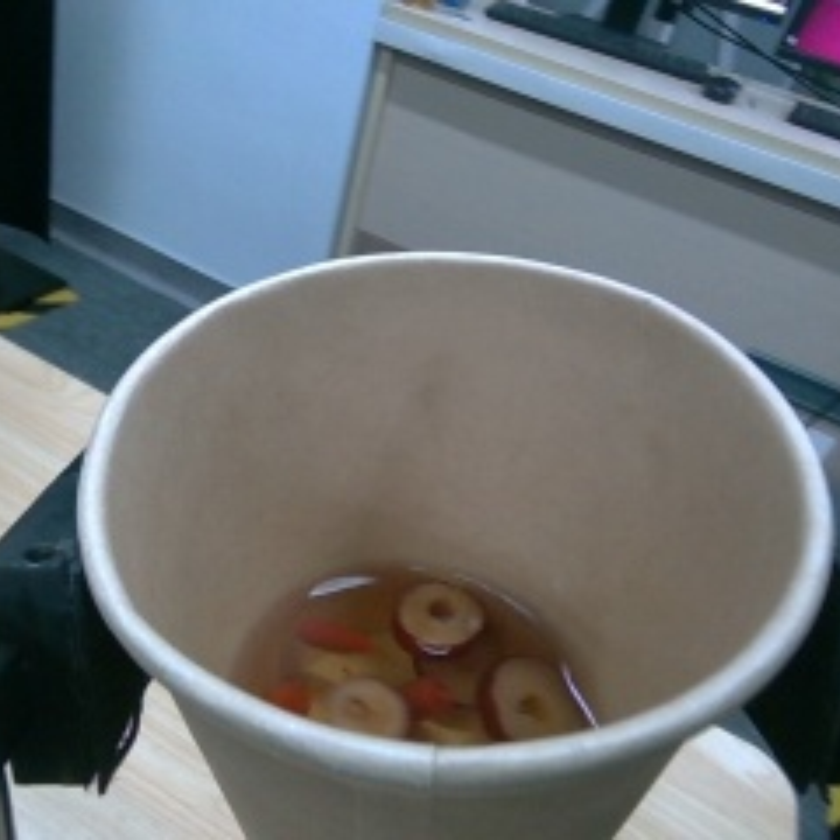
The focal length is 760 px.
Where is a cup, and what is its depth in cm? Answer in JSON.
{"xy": [449, 411], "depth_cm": 12.5}
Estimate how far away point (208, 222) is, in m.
1.69
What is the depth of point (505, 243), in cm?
142.5
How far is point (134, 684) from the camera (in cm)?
8.0
